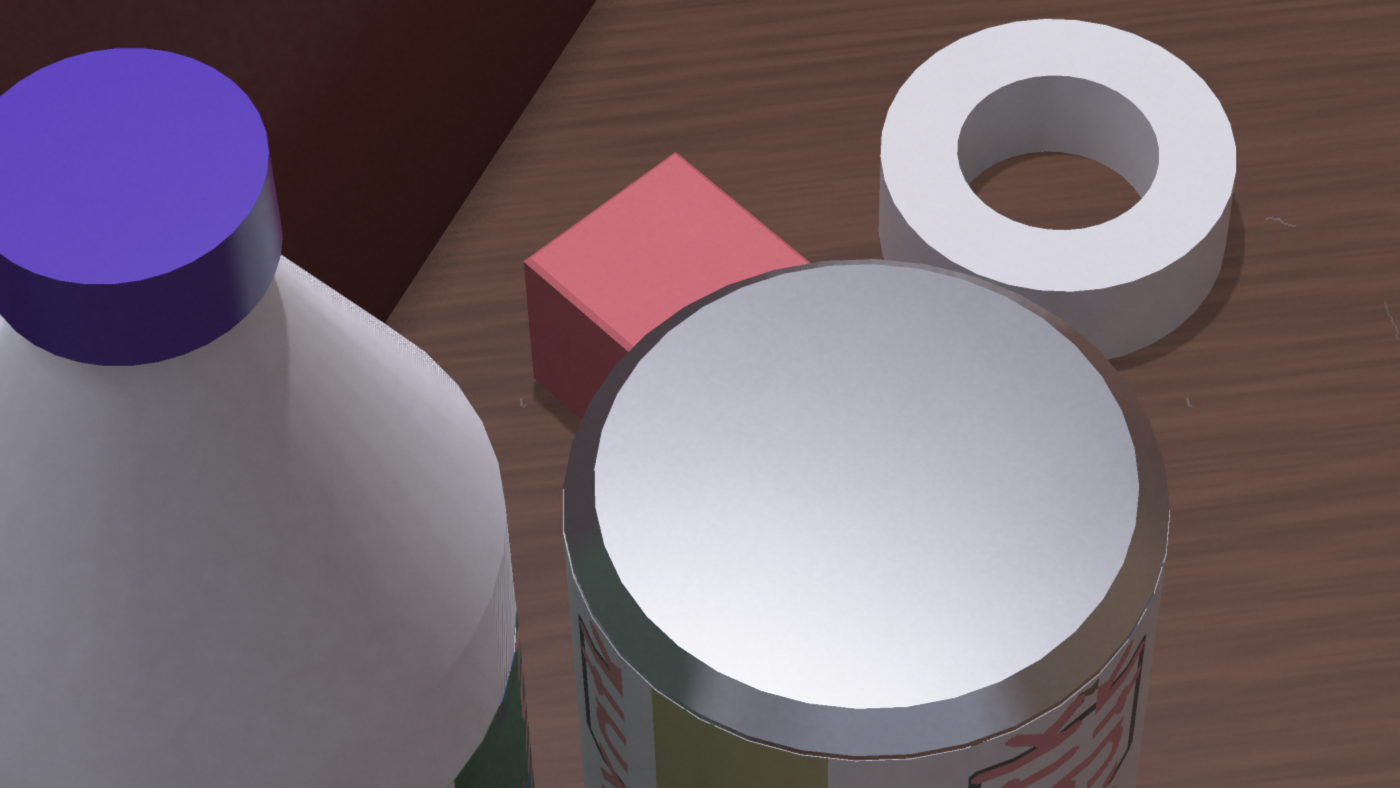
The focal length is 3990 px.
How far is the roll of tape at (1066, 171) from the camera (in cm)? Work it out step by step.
Actual size ≈ 5.8 cm
Edge pixels: (896, 96), (1225, 243)
Size in the image = √((1225 - 896)² + (243 - 96)²) = 360 px
Distance = focal length · actual size / size in the image = 3990 · 5.8 / 360 = 64.3 cm
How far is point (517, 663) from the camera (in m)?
0.458
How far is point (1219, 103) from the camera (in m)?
0.638
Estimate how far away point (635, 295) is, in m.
0.601
